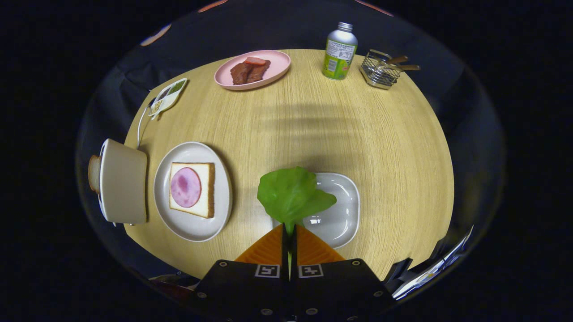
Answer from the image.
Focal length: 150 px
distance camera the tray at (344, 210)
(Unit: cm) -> I'd say 21.7 cm.
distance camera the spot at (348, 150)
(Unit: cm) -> I'd say 24.4 cm.
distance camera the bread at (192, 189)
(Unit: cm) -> I'd say 21.6 cm.
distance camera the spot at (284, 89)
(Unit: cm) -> I'd say 28.8 cm.
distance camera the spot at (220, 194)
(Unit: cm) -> I'd say 22.9 cm.
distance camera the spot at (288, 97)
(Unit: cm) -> I'd say 28.0 cm.
